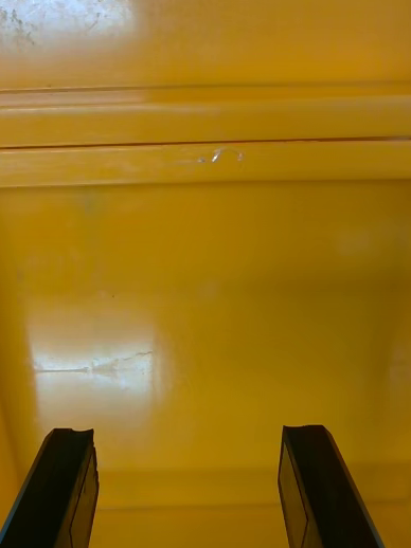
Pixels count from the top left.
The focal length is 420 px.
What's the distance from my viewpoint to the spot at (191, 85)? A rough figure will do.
Close to 8 inches.
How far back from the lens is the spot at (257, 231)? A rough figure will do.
It's 9 inches away.
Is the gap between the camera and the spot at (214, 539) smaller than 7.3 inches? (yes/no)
No.
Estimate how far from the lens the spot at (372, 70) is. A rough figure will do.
It's 8 inches away.
